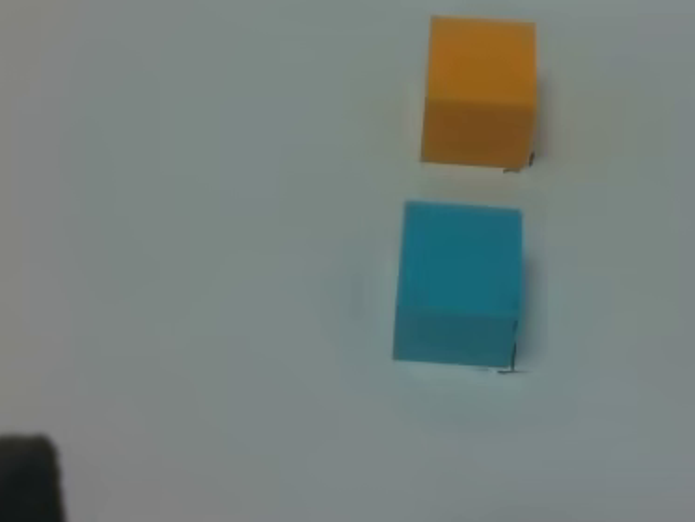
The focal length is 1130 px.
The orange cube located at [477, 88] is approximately 40 millimeters in width.
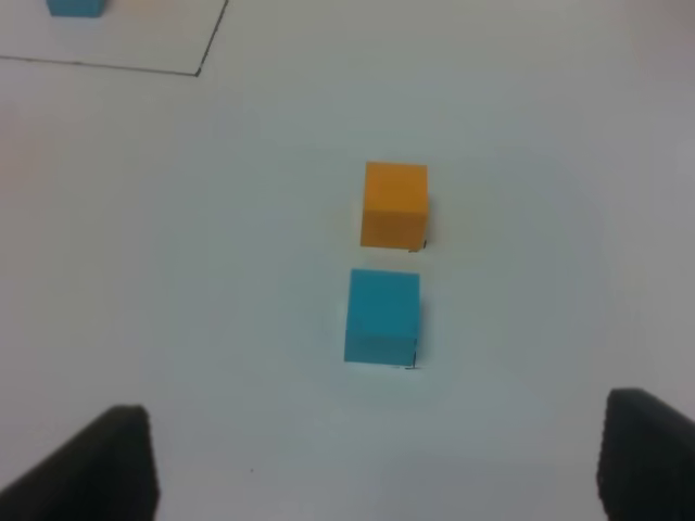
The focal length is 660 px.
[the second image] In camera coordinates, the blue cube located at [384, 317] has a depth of 366 millimeters.
